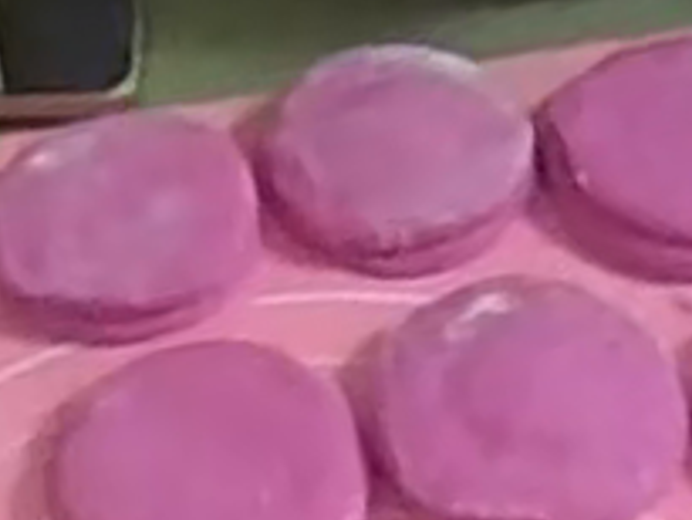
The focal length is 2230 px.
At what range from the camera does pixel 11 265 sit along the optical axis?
61.2 cm

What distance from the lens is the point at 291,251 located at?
63.2cm

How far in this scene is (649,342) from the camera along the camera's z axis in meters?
0.589

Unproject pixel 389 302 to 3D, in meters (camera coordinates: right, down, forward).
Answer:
(0.012, 0.012, 0.610)

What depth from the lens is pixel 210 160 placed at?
625 millimetres

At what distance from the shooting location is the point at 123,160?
24.78 inches

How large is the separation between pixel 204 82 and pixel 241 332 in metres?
0.225

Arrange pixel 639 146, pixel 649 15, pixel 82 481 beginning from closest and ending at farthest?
1. pixel 82 481
2. pixel 639 146
3. pixel 649 15

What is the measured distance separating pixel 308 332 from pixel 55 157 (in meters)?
0.095

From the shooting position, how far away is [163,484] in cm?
56.3

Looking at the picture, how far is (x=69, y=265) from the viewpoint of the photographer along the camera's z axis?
24.07 inches

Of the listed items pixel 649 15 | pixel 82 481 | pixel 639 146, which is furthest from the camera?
pixel 649 15

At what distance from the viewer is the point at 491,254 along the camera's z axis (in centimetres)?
63.3

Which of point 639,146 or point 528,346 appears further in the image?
point 639,146

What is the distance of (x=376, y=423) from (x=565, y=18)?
22.8cm

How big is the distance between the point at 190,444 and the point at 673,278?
0.493 ft

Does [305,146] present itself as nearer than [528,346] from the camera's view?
No

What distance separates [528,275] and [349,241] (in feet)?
0.167

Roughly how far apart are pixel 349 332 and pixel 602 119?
103 mm

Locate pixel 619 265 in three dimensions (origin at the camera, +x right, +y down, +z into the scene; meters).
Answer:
(0.077, 0.002, 0.633)

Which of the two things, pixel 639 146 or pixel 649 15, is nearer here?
pixel 639 146

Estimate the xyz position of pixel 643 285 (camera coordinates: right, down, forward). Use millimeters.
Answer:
(83, 7, 628)

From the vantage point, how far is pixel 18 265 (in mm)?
612
